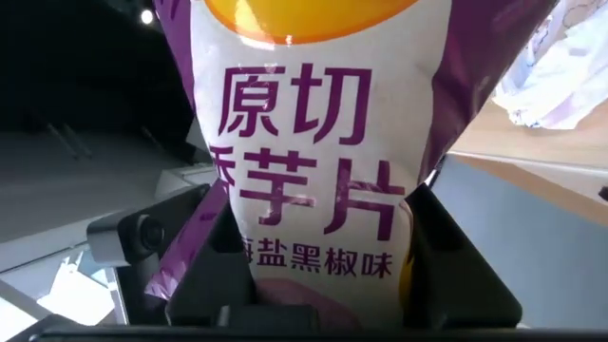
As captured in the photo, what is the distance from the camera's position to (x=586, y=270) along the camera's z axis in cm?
139.9

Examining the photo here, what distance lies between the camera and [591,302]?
1317mm

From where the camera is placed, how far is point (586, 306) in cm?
133.0

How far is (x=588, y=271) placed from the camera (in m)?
1.388
